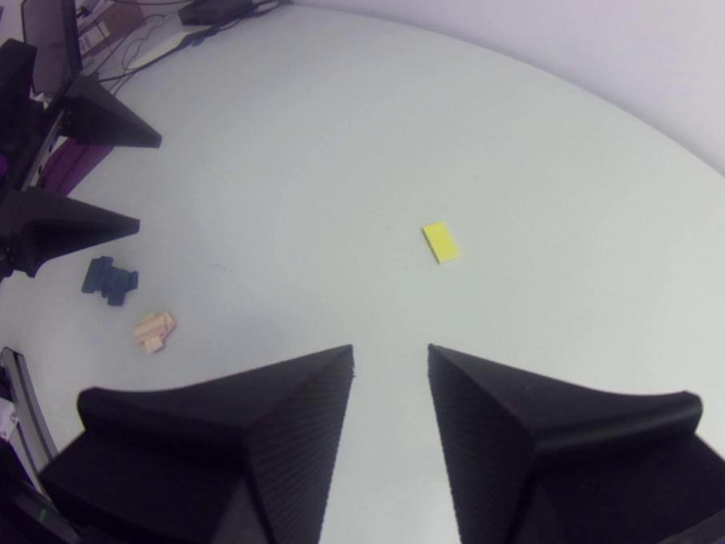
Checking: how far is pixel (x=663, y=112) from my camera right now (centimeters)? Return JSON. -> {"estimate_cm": 39}
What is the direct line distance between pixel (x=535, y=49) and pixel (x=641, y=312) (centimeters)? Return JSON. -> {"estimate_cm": 47}
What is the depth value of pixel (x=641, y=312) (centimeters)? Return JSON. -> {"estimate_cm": 28}
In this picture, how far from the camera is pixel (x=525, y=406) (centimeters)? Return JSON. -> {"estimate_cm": 6}
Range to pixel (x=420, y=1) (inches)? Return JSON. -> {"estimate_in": 22}
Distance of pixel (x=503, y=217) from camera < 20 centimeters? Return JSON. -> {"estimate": false}
